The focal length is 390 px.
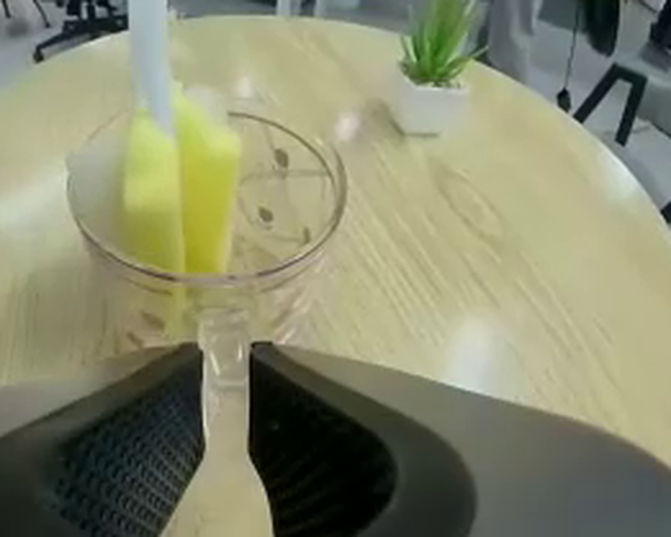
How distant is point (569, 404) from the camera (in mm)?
184

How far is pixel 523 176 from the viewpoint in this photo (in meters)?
0.291

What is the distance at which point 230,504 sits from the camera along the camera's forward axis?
0.137m

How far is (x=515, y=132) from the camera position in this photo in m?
0.333

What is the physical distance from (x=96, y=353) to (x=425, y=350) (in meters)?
0.146

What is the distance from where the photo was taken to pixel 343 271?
208 millimetres

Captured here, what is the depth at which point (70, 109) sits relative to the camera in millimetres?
240

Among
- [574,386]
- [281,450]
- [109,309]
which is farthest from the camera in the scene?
[574,386]

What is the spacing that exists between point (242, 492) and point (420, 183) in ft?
0.675

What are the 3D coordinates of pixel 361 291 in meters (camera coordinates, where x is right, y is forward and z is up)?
(0.013, 0.203, -0.012)

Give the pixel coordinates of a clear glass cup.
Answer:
[268, 183]

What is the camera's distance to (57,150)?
0.213m

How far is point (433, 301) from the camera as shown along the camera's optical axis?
207 mm

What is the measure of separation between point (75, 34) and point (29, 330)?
2177mm

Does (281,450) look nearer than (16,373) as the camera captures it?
Yes

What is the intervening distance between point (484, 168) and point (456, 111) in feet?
0.156

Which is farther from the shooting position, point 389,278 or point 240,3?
point 240,3

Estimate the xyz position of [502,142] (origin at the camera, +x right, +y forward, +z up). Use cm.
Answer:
(14.5, 31.7, 9.9)
